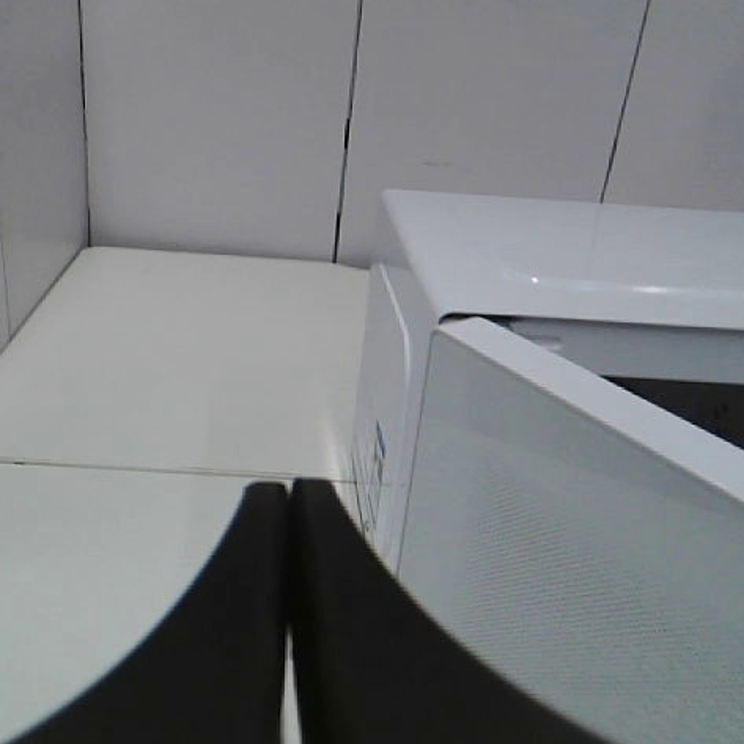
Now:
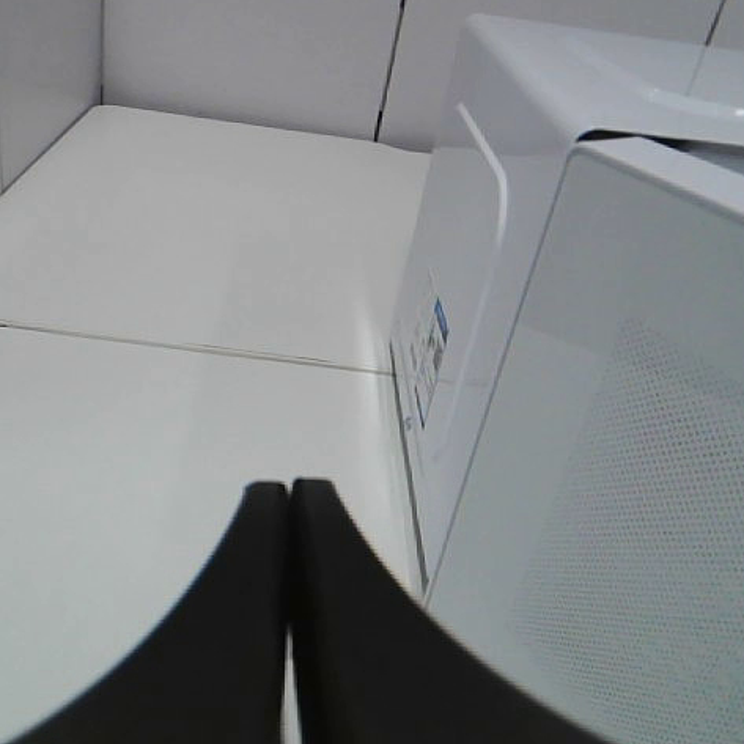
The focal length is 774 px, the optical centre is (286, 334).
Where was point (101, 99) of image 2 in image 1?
[89, 240]
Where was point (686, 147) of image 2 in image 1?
[514, 321]
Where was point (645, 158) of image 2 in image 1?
[480, 337]
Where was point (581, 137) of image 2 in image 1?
[442, 318]
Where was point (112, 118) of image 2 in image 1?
[102, 259]
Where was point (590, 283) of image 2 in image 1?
[457, 423]
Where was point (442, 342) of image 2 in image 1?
[382, 457]
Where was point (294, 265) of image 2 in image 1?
[268, 384]
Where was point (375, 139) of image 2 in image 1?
[334, 260]
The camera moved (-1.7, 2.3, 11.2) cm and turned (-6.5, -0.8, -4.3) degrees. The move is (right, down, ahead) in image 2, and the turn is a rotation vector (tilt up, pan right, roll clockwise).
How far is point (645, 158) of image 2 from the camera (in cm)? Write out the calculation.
Match in image 1: (480, 337)
Lens distortion: small
Without the rotation = (480, 337) rotated by (6.5, 0.8, 4.3) degrees = (495, 264)
Parallax in x = 495 - 645 = -150 px
Pixels from centre = 495 - 286 = 209 px
Depth = (focal length * move right - pixels from centre * move ahead) / parallax = (774 * (-1.7) - 209 * 11.2) / (-150) = (-1315.8 - 2340.8) / (-150) = -3656.6 / (-150) = 24.4 cm
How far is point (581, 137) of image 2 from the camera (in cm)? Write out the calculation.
Match in image 1: (442, 318)
Lens distortion: small
Without the rotation = (442, 318) rotated by (6.5, 0.8, 4.3) degrees = (459, 242)
Parallax in x = 459 - 581 = -122 px
Pixels from centre = 459 - 286 = 173 px
Depth = (focal length * move right - pixels from centre * move ahead) / parallax = (774 * (-1.7) - 173 * 11.2) / (-122) = (-1315.8 - 1937.6) / (-122) = -3253.4 / (-122) = 26.7 cm
